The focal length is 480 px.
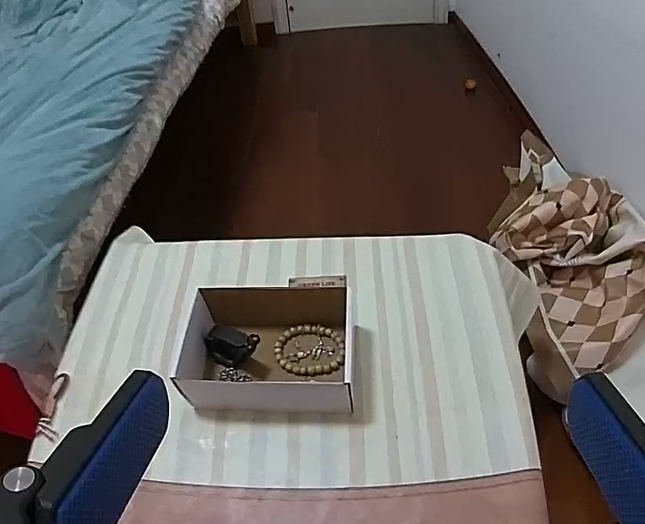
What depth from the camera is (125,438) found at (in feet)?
0.303

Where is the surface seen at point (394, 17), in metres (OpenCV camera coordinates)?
(0.370, -1.311, 2.335)

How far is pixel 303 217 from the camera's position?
1.379 m

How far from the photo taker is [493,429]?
46.1cm

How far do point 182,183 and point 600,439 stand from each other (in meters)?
1.579

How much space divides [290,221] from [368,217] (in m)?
0.220

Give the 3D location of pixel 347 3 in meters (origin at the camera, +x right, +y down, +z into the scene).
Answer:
(0.107, -1.352, 2.273)

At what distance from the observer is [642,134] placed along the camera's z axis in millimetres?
854

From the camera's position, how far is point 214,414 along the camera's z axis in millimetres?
508

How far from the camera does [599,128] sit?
1.049 metres

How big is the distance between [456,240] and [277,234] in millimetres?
761

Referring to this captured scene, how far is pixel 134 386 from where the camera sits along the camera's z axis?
0.103 meters

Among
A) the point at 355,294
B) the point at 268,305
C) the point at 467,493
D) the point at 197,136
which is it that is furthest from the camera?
the point at 197,136

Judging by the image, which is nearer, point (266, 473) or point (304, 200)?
point (266, 473)

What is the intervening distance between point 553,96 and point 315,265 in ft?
3.613

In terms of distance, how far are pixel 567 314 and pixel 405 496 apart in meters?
0.582

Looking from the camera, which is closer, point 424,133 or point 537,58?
point 537,58

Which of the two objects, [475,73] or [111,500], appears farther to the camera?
[475,73]

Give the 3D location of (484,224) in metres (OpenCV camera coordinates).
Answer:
(0.453, -0.102, 1.294)

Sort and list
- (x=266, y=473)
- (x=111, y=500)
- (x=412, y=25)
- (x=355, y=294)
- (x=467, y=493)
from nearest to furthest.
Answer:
(x=111, y=500)
(x=467, y=493)
(x=266, y=473)
(x=355, y=294)
(x=412, y=25)

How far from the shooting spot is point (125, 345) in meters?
0.582

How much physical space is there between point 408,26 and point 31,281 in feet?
7.716

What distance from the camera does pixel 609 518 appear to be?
0.709m
